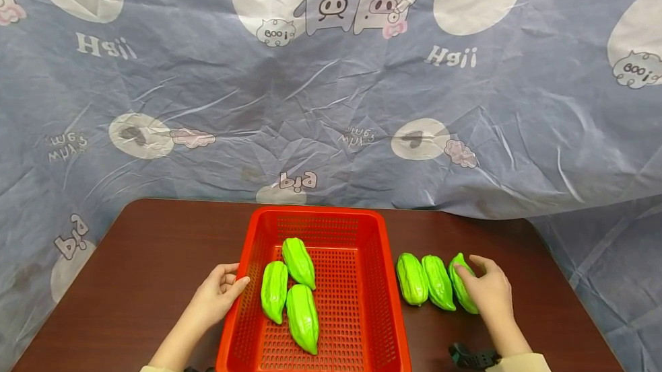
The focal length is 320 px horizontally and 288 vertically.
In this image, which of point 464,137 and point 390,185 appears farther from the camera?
point 390,185

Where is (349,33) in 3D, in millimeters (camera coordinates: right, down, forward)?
(32, -293, 547)

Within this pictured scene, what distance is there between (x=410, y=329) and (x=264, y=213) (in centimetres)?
37.2

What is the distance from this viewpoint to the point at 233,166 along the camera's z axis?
0.773 meters

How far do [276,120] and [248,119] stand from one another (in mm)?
58

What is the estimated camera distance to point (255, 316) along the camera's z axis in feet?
1.819

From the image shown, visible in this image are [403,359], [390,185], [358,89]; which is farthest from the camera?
[390,185]

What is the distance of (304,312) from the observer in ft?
1.789

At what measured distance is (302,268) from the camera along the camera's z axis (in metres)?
0.614

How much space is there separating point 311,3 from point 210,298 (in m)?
0.511

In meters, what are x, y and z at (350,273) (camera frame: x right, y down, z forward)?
(0.040, 0.201, 0.665)

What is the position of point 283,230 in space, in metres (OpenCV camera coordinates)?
(-0.102, 0.107, 0.684)

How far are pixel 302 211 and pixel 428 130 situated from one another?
0.349m

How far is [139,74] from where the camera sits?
1.860ft

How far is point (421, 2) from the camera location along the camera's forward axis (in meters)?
0.530

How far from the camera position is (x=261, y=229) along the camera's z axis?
64.2cm

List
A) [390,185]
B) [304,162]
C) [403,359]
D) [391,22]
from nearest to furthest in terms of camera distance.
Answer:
[403,359], [391,22], [304,162], [390,185]

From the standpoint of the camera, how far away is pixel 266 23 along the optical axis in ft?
1.597

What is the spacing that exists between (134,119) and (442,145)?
677 mm

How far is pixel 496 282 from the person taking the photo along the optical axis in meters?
0.495

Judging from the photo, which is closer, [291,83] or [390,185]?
[291,83]

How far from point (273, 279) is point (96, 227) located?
0.448 meters

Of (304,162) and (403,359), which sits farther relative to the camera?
(304,162)
